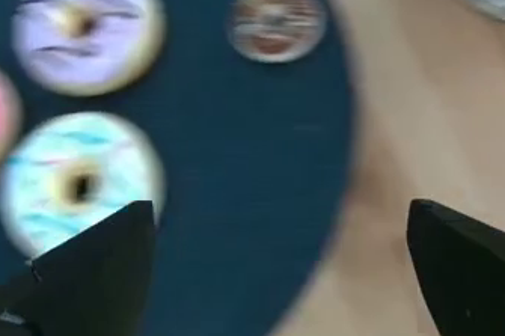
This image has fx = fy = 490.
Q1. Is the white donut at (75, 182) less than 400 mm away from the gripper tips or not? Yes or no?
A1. Yes

